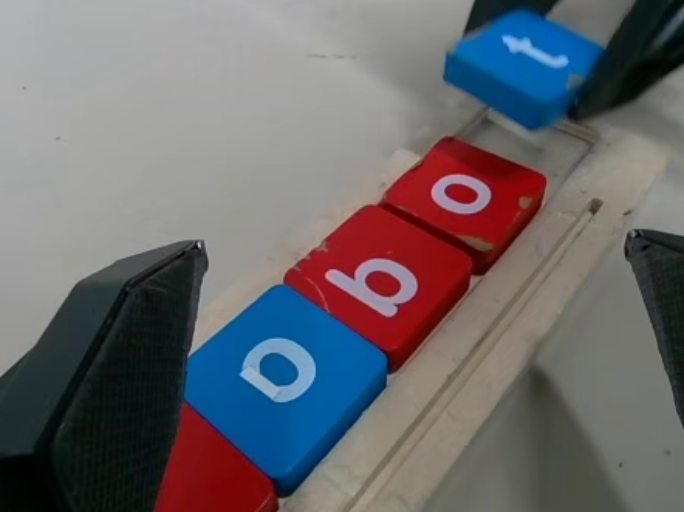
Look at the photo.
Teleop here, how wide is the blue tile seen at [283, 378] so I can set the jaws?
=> 30 mm
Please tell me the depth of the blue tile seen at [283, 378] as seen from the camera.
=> 113 mm
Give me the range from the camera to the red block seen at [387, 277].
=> 130 mm
